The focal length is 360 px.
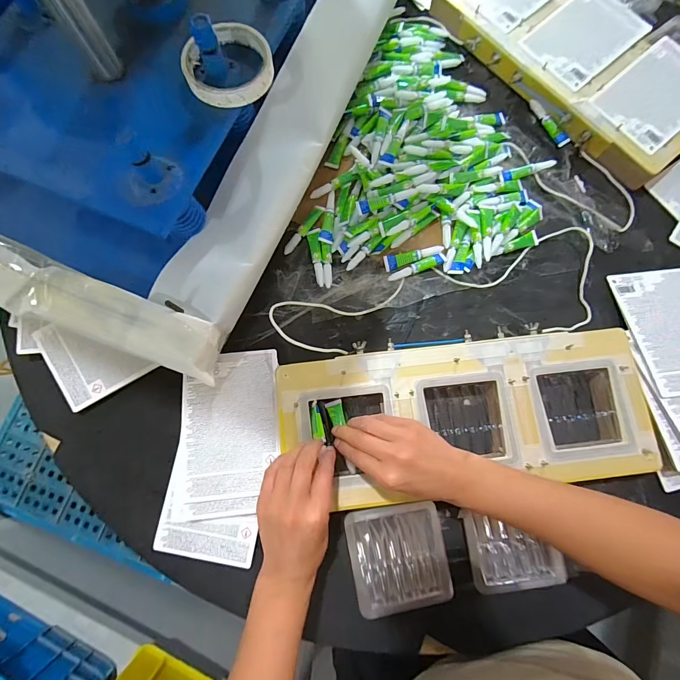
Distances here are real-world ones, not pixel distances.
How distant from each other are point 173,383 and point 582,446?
490 millimetres

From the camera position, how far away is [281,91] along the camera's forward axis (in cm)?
41.0

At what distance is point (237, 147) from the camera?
16.25 inches

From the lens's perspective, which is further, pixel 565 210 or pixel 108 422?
pixel 565 210

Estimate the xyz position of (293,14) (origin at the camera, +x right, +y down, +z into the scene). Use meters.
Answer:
(-0.051, -0.361, 0.394)

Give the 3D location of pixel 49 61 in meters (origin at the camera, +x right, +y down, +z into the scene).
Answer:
(-0.306, -0.293, 0.374)

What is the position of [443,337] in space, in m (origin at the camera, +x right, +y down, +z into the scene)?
(0.137, -0.003, 0.470)

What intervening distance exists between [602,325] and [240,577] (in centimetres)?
54.6

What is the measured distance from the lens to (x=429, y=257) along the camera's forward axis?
1.553 ft

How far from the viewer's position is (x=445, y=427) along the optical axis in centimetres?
41.9

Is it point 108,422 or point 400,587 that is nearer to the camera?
point 400,587

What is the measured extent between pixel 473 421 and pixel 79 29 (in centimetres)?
55.7

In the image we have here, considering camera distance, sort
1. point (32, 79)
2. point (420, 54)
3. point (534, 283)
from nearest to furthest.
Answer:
point (32, 79) < point (534, 283) < point (420, 54)

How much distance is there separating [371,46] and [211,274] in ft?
1.260

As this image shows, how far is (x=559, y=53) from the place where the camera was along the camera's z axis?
511mm

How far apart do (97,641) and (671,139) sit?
1.126 m

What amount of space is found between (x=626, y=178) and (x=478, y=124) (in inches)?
8.59

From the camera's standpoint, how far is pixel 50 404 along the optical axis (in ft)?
1.453

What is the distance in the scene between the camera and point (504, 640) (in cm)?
39.8

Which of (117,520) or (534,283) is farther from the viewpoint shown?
(534,283)

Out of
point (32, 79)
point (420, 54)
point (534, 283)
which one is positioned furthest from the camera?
point (420, 54)

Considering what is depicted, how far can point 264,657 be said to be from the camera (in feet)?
0.968

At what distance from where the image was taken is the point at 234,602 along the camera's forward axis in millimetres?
399
